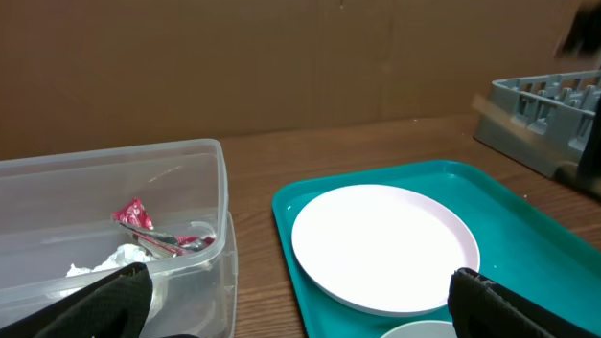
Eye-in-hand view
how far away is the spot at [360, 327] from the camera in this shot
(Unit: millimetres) It's about 258mm away.
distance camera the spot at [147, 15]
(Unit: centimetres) The depth is 48.1cm.
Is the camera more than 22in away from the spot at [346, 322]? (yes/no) No
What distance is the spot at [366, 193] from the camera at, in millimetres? The camera is 398mm from the spot at [366, 193].
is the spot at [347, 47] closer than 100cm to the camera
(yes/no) Yes
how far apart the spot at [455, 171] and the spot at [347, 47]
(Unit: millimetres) Just about 292mm.
